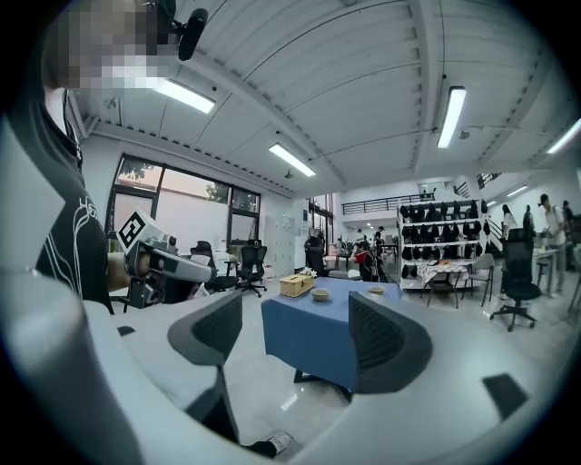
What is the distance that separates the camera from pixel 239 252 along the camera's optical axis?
3.55m

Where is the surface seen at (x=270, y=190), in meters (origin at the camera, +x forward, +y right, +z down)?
(4.219, -0.715, -1.174)

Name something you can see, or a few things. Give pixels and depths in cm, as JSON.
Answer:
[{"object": "bowl", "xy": [320, 295], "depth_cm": 73.3}]

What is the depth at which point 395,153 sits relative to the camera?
2301 mm

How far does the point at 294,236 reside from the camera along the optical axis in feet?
14.32

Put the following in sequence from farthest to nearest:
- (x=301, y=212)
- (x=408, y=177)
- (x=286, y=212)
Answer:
(x=301, y=212), (x=286, y=212), (x=408, y=177)

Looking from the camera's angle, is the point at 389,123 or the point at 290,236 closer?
the point at 389,123

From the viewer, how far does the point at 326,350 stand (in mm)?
534

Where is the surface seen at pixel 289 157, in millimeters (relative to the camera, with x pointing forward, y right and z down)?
(2250, -78, -1225)

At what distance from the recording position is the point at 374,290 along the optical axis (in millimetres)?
776

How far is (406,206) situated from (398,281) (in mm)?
1855

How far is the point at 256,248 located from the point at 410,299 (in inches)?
124.02

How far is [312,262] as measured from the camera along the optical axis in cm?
169.1

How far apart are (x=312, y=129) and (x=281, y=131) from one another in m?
0.52

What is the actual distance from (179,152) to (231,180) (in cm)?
146.7

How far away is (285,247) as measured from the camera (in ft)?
13.06

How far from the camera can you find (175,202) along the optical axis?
244.0 centimetres

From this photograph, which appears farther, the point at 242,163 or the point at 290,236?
the point at 290,236
